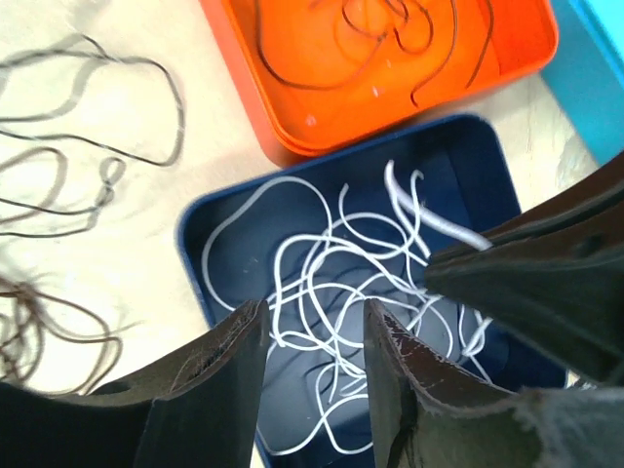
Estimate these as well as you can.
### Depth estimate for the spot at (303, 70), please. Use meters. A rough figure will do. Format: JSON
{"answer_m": 0.27}

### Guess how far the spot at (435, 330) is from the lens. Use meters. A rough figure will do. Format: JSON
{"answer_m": 0.28}

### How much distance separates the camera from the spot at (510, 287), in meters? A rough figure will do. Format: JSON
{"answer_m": 0.15}

